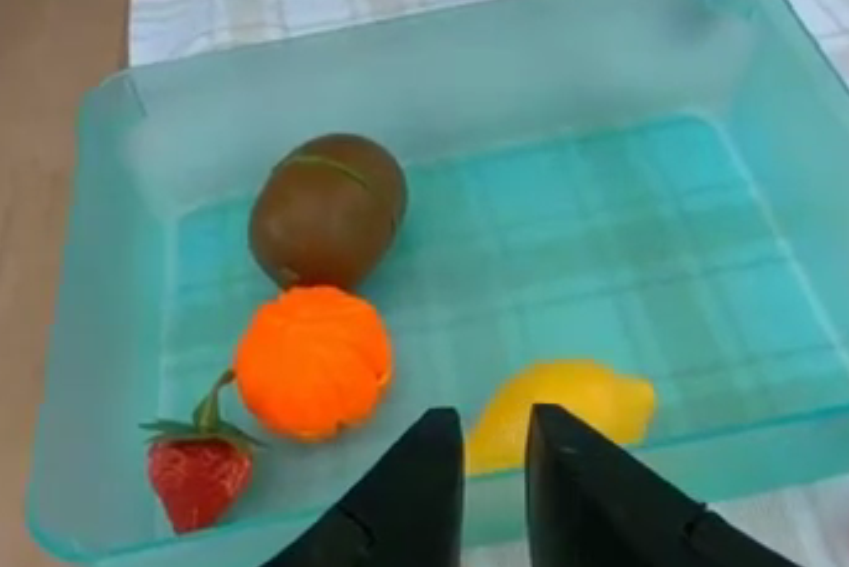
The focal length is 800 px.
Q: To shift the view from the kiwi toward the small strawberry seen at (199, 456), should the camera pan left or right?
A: left
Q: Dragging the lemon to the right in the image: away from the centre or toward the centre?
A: away from the centre
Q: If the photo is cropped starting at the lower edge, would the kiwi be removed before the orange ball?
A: no
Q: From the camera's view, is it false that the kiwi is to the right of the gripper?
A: yes
